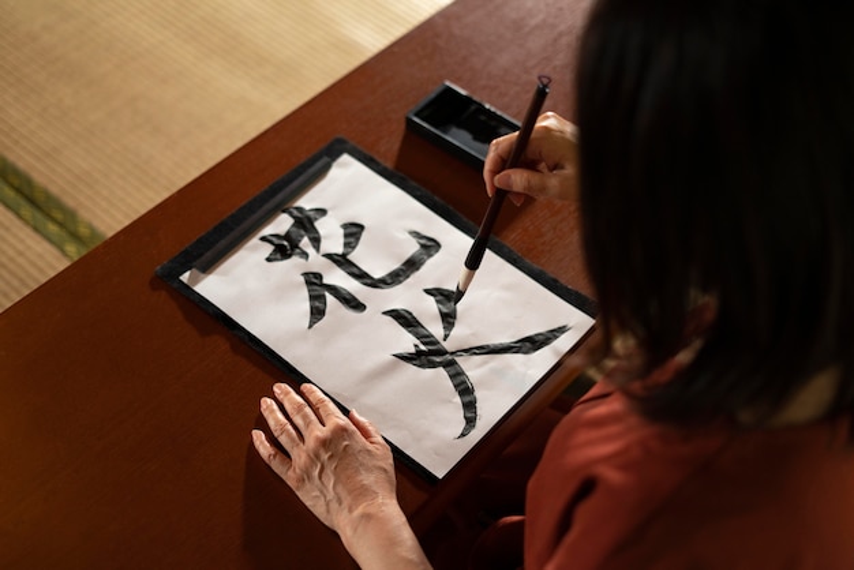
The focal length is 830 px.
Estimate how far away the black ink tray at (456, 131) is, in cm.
101.3
